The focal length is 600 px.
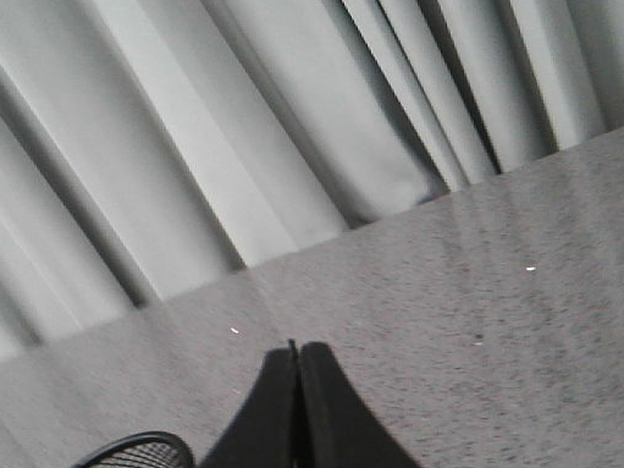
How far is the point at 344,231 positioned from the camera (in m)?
0.671

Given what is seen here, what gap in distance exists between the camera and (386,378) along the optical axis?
1.306 ft

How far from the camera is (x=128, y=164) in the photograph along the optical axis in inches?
26.10

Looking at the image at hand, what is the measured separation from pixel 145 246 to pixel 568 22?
0.502 metres

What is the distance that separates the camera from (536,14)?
0.563m

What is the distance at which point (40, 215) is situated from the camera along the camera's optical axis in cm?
68.8

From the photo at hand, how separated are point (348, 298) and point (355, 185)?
0.200m

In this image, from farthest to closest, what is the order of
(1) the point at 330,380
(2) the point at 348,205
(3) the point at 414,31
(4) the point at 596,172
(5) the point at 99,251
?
(5) the point at 99,251, (2) the point at 348,205, (3) the point at 414,31, (4) the point at 596,172, (1) the point at 330,380

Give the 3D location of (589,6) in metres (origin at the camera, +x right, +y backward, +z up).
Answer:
(0.261, -0.573, 0.214)

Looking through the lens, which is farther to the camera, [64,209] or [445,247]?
[64,209]

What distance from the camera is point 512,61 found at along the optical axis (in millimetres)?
599

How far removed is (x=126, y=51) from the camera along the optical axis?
61.2 cm

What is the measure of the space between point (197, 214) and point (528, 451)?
48.0cm

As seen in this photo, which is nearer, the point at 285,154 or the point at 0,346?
the point at 285,154

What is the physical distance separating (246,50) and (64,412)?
15.89 inches

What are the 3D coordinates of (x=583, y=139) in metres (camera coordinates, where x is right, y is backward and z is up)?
(0.271, -0.608, 0.094)

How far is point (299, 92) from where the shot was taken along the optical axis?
64.2cm

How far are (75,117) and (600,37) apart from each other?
0.537m

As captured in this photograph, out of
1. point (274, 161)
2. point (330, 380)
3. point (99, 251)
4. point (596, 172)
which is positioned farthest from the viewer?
point (99, 251)

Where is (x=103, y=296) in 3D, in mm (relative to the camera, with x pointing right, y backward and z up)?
(-256, -731, -76)

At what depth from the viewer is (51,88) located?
0.626 meters

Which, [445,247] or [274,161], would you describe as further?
[274,161]

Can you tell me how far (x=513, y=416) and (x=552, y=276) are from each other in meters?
0.129
